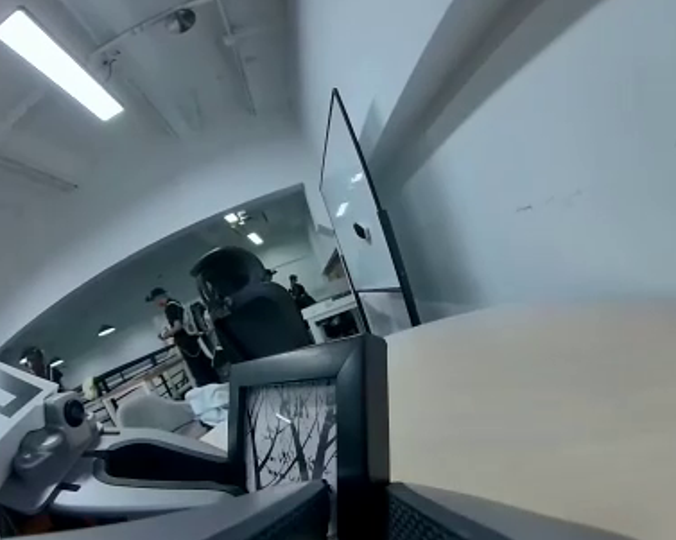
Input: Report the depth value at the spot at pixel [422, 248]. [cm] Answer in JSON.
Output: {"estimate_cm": 151.0}
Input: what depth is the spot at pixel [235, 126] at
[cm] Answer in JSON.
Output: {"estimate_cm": 270.1}
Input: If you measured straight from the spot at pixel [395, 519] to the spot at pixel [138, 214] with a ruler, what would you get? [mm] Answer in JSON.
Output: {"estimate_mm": 3430}
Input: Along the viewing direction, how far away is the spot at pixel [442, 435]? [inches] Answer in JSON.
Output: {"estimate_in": 9.9}
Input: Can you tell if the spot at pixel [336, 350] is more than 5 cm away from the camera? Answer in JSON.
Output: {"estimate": true}
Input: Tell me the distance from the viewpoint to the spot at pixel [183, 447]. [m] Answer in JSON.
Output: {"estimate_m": 0.139}
